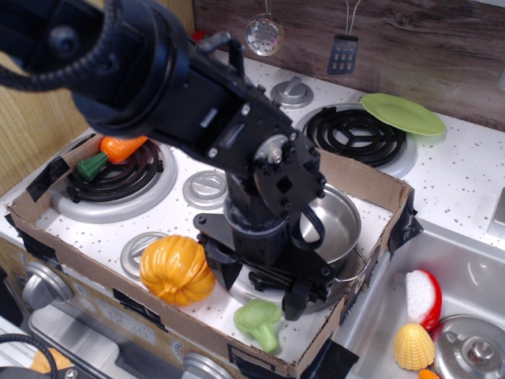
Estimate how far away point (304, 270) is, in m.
0.30
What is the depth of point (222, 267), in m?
0.34
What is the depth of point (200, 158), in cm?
19.7
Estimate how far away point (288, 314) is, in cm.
34.1
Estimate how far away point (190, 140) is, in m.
0.20
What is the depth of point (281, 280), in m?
0.33
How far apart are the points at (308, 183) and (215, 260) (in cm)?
11.1
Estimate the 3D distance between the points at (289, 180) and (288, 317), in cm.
13.2
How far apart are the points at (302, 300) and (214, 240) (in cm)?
7.3
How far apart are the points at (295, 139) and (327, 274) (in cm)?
11.3
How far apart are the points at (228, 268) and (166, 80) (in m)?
0.22
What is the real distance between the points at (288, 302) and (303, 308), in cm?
1.1
